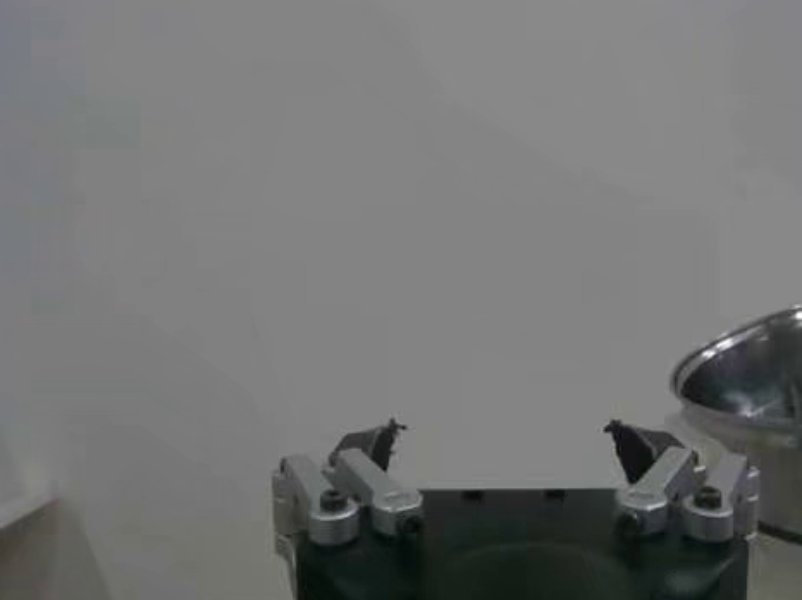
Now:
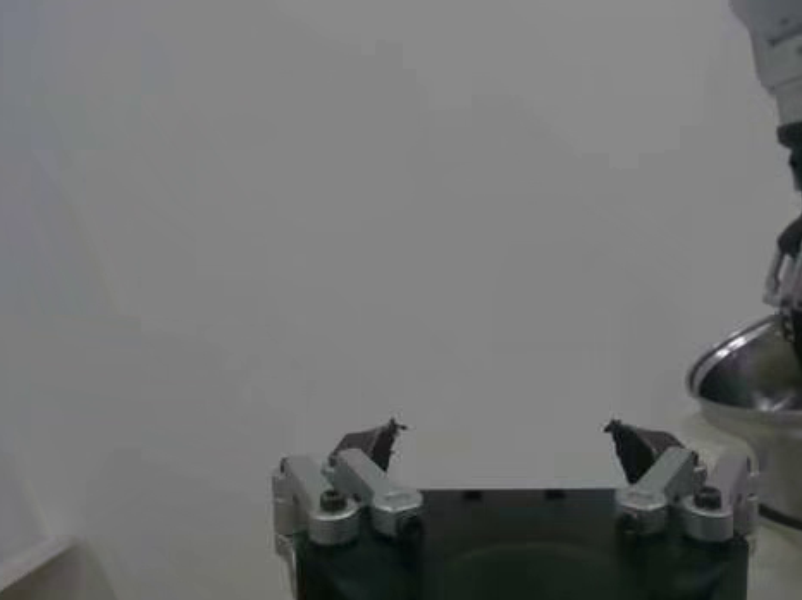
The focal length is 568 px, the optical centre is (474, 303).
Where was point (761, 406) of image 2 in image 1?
[743, 410]
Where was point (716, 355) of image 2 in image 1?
[702, 355]
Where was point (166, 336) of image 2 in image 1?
[155, 300]
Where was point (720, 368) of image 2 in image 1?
[705, 369]
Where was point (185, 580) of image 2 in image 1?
[162, 543]
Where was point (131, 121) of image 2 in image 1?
[130, 79]
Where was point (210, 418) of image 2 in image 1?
[196, 385]
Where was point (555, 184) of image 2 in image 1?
[556, 173]
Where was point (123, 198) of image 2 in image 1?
[118, 158]
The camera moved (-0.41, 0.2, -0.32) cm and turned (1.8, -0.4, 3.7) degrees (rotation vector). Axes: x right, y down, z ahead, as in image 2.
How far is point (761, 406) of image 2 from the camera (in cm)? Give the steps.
Same point in image 1: (743, 410)
Lens distortion: small
With the camera's turn undone = (743, 410) rotated by (-1.8, 0.4, -3.7) degrees = (756, 411)
Disparity in x = 756 - 761 = -5 px, too small to triangulate
Depth by eye ≈ 44.8 cm
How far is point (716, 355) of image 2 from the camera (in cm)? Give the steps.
Same point in image 1: (702, 355)
Lens distortion: small
With the camera's turn undone = (702, 355) rotated by (-1.8, 0.4, -3.7) degrees = (711, 358)
Disparity in x = 711 - 716 = -5 px, too small to triangulate
Depth by eye ≈ 46.0 cm
